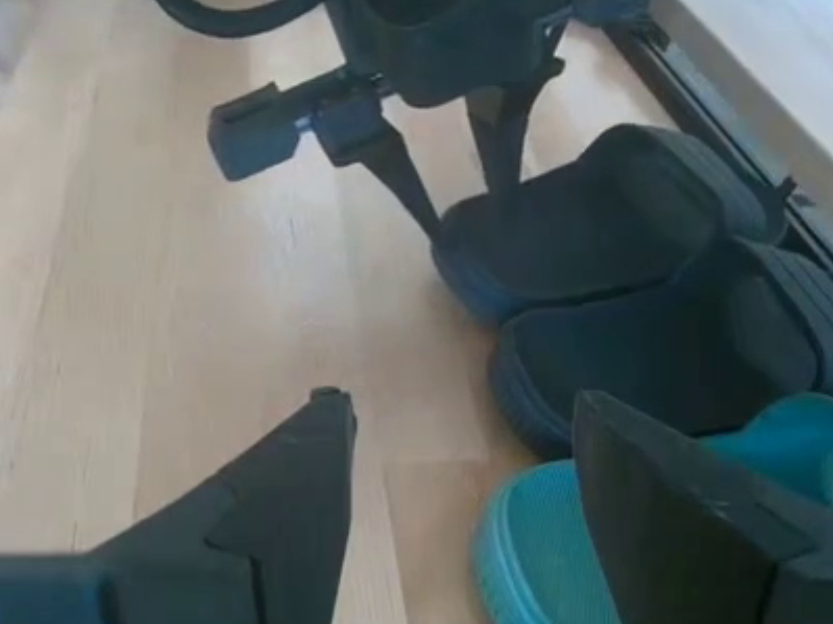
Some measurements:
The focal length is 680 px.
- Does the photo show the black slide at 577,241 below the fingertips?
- No.
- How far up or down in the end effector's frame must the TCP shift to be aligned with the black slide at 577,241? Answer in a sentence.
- In the end effector's frame, the vertical correction needed to align with the black slide at 577,241 is 22 mm down.
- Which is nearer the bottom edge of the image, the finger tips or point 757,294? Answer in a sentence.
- The finger tips are nearer the bottom of the image than point 757,294.
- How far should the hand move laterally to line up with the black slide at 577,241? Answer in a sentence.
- In the left-right direction, the black slide at 577,241 is displaced from the claw by 79 mm right.
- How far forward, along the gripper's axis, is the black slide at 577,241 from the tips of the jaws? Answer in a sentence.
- The remaining forward travel before the fingers are even with the black slide at 577,241 is 242 mm.
